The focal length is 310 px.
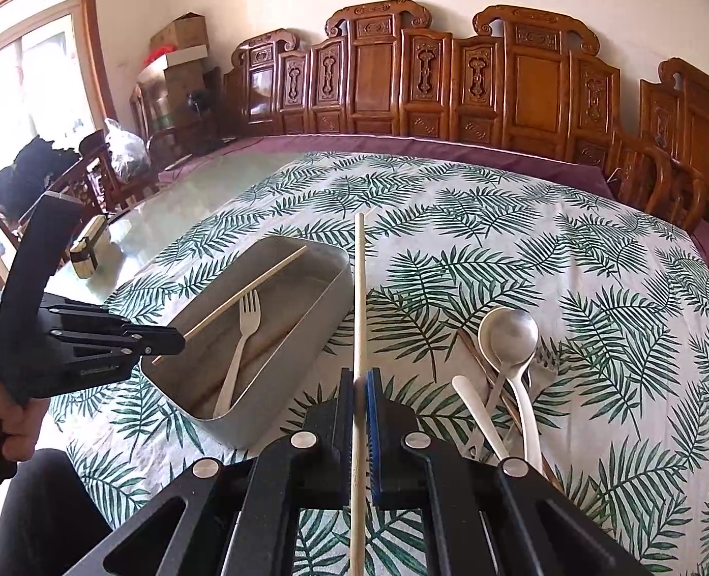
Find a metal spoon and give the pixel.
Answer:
(509, 335)

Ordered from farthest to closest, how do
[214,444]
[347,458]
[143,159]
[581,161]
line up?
[143,159] → [581,161] → [214,444] → [347,458]

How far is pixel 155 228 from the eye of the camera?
57.5 centimetres

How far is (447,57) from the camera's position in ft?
3.263

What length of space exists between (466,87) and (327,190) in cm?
92.9

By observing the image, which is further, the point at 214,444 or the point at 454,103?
the point at 454,103

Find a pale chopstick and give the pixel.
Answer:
(359, 289)

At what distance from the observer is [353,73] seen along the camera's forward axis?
48.11 inches

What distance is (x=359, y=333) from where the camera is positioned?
0.144m

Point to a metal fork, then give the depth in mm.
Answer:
[544,361], 241 mm

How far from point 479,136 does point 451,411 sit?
47.28 inches

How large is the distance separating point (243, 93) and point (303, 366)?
1.910 meters

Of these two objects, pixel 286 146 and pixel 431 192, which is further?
pixel 286 146

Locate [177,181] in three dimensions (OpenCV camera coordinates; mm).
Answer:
(-542, -330, 812)

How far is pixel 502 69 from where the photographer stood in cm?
91.2

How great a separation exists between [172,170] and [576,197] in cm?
168.9

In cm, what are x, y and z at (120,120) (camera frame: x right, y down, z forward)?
(-156.6, -114.3, 142.9)

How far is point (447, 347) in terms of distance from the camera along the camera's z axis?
27.2 centimetres

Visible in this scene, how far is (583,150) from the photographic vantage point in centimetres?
88.5

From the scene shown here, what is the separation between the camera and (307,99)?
1391 millimetres
